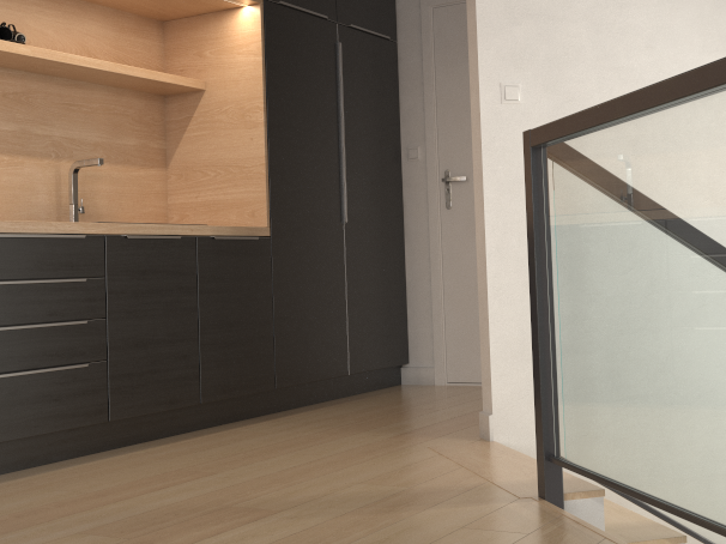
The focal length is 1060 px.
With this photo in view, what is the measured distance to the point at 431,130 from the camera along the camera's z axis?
227 inches

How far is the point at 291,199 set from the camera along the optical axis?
16.4ft

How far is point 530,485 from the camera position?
305cm

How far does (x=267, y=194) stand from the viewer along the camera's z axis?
4.86 m

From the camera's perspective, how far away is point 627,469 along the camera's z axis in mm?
2418

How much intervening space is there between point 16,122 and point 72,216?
443 millimetres

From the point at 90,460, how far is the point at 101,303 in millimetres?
564

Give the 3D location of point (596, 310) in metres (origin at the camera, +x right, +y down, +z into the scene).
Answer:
(0.56, 0.09, 2.54)

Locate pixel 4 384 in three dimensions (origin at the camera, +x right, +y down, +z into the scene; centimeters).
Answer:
(-119, 37, 365)

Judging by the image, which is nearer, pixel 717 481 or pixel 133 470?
pixel 717 481

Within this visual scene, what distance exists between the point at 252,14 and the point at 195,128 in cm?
61

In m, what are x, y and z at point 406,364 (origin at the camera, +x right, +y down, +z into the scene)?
(0.24, 0.51, 5.90)

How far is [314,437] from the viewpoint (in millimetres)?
4151

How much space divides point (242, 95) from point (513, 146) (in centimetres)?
156

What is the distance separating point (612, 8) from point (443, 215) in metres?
1.98

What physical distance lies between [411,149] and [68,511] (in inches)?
129

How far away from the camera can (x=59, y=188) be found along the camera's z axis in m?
4.62

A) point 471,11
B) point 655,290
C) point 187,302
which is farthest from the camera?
point 187,302

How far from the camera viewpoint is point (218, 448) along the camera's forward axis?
4008 mm

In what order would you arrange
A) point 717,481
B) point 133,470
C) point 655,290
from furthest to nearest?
point 133,470 → point 655,290 → point 717,481

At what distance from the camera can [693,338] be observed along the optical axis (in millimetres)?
2099

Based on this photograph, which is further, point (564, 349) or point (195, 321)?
point (195, 321)

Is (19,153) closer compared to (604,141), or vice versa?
(604,141)
